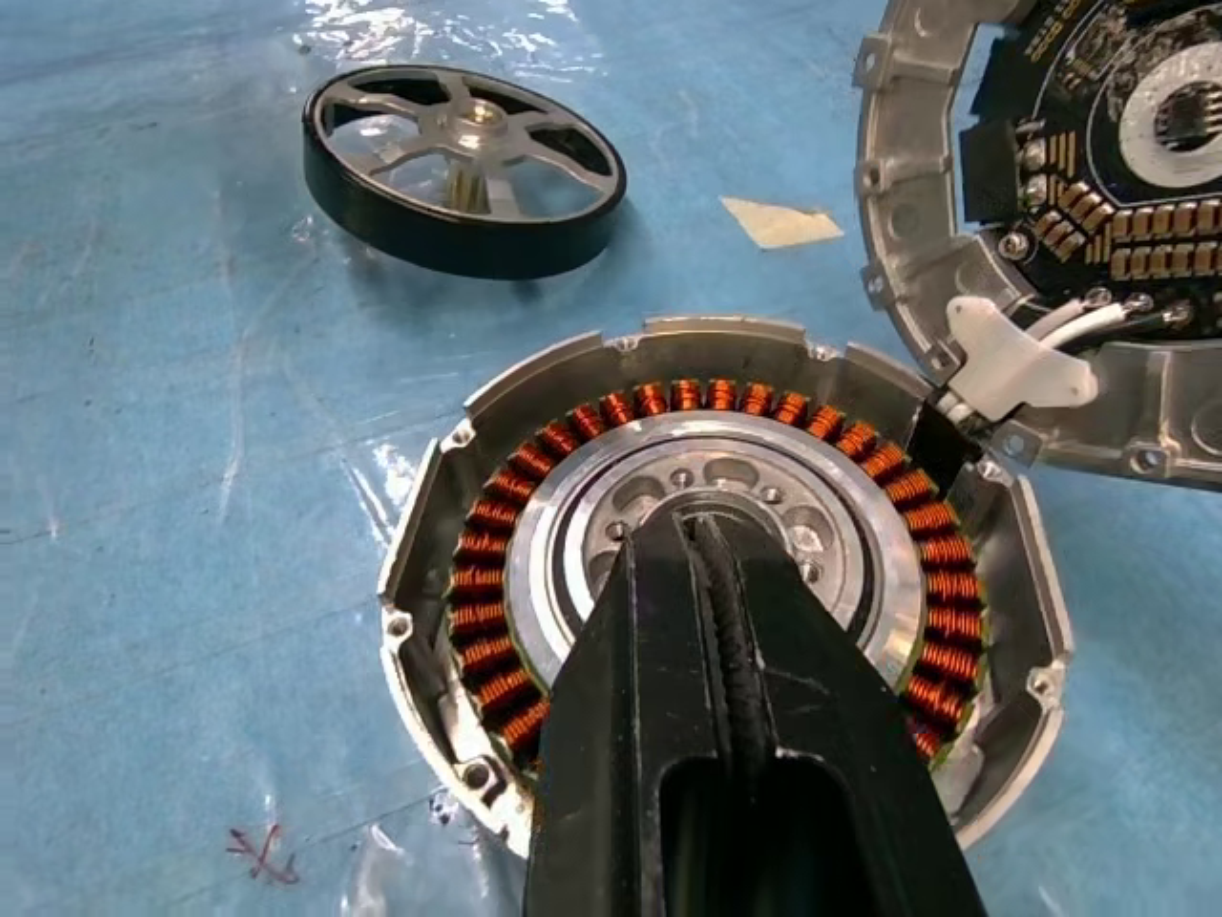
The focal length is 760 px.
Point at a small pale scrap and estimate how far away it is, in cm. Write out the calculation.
Position in the image: (774, 228)
Endpoints: (738, 221), (836, 236)
Size in the image = √((836 - 738)² + (236 - 221)²) = 99 px
Real size ≈ 2.9 cm
Distance from the camera = focal length · real size / size in the image = 760 · 2.9 / 99 = 22.3 cm
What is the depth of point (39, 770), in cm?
12.9
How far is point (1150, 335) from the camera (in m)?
0.10
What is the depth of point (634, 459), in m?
0.12
